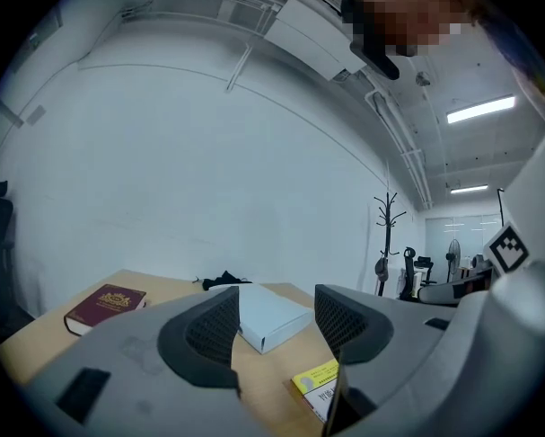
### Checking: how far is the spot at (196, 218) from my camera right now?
649 millimetres.

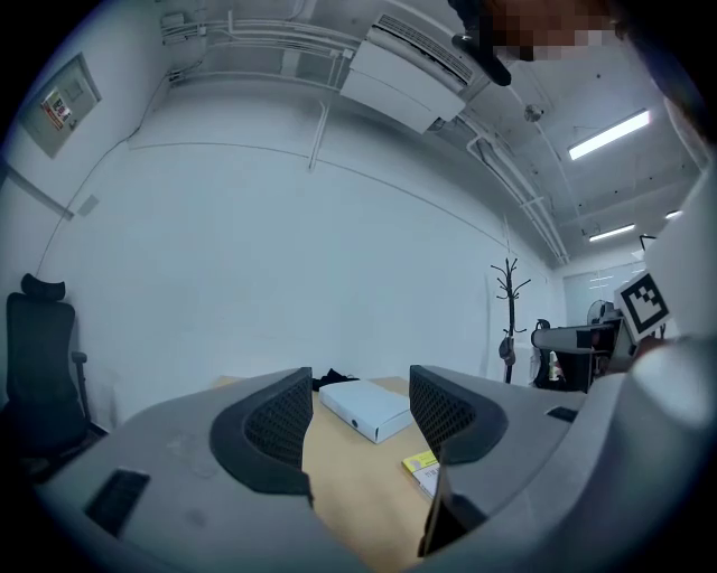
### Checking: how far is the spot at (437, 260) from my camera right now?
1249 millimetres.

